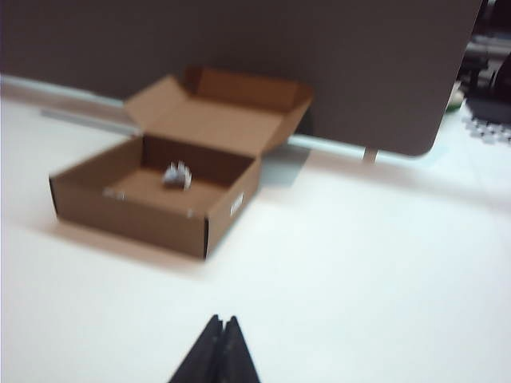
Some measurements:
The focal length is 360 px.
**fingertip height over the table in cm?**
19.7

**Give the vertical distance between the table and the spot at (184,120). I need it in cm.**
6.5

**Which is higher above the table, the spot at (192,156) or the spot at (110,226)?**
spot at (192,156)

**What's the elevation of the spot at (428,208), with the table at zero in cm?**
0.0

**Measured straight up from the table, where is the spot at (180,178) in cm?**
1.7

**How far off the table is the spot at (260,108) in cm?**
8.0

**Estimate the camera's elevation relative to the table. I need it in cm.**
27.7

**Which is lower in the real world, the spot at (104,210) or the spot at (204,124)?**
spot at (104,210)

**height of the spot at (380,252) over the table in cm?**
0.0

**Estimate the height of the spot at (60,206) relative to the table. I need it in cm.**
2.3

